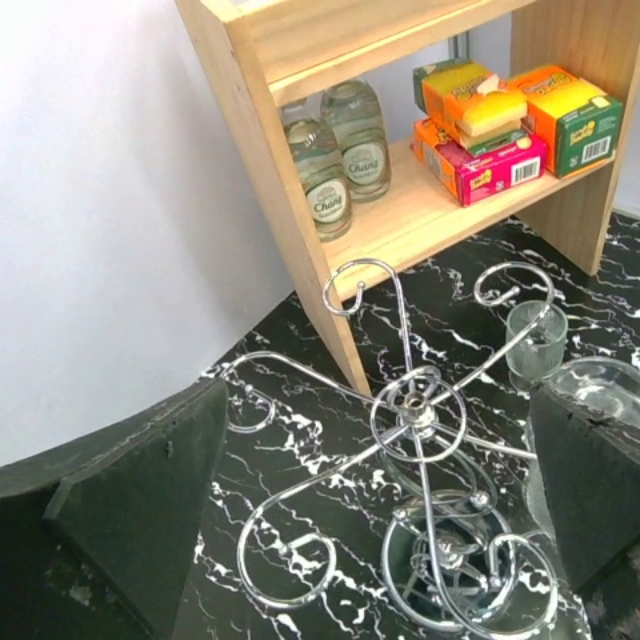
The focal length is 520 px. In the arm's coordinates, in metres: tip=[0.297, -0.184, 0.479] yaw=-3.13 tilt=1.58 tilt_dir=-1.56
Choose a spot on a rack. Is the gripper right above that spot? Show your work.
Rack: pixel (268, 52)
Going straight down, the gripper lands: below the picture
Error right in the picture ≈ -0.083 m
Error up in the picture ≈ 0.295 m
Picture right, in the arm's axes = (cos(yaw), sin(yaw)) = (cos(-3.13), sin(-3.13)) = (-1.000, -0.012)
Picture up, in the arm's axes = (-sin(yaw), cos(yaw)) = (0.012, -1.000)
Move = error right × picture right + error up × picture up = -0.083 × (-1.000, -0.012) + 0.295 × (0.012, -1.000) = (0.087, -0.294) m
Target = tip + move = (0.297, -0.184) + (0.087, -0.294) = (0.384, -0.478) m
Distance to move = √(0.087² + (-0.294)²) = 0.307 m
Lined up (within 0.02 m)? 0.307 ≥ 0.02, so no
